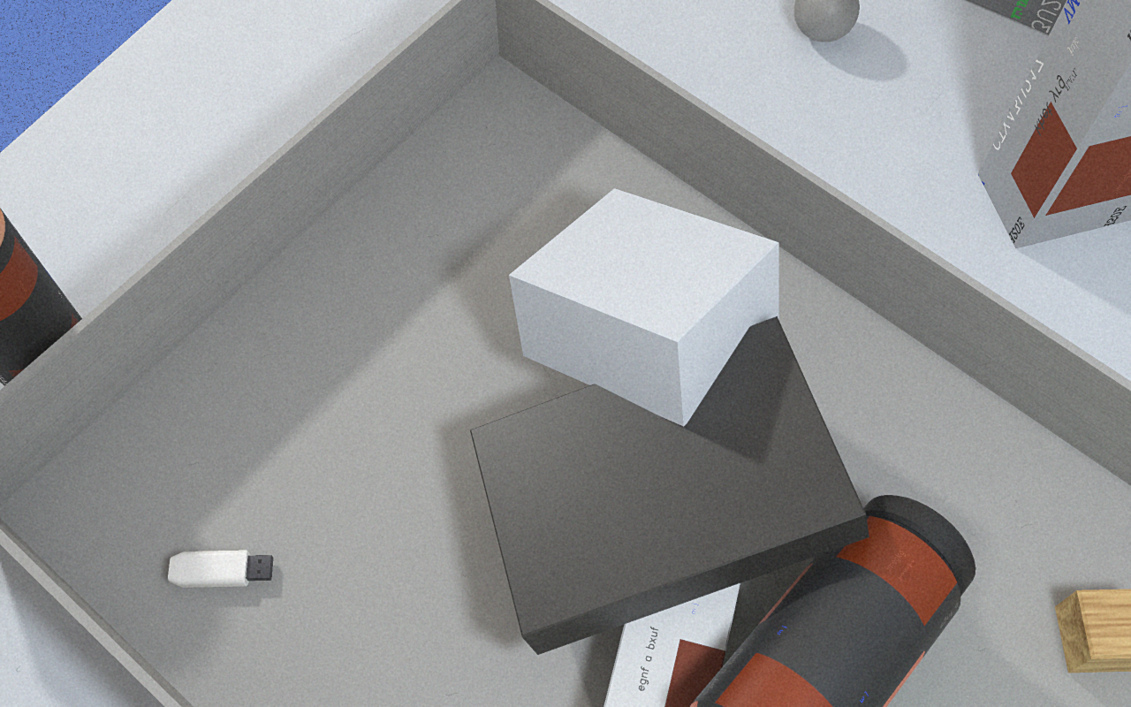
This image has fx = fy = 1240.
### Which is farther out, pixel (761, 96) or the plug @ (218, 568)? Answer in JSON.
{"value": "pixel (761, 96)"}

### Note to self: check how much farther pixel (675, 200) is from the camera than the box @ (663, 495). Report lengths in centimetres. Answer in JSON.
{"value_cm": 16.1}

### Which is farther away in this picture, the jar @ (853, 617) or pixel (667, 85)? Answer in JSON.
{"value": "pixel (667, 85)"}

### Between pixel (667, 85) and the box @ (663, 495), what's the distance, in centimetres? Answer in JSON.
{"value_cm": 23.6}

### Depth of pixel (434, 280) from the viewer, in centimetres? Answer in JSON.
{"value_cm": 70.2}

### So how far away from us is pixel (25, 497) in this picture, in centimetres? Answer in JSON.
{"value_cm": 64.5}

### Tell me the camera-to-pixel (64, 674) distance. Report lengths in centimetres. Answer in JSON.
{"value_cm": 60.7}

